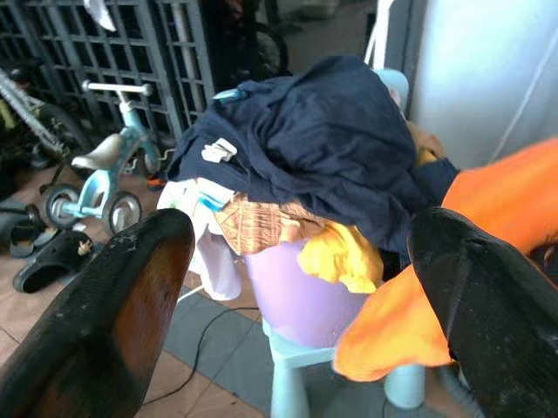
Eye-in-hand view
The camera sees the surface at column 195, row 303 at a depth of 102.5 cm.
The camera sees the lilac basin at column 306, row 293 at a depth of 50.1 cm.
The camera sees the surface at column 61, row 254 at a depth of 109.8 cm.
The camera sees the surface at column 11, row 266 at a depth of 117.3 cm.
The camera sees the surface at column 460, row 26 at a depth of 85.3 cm.
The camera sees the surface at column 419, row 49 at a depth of 91.3 cm.
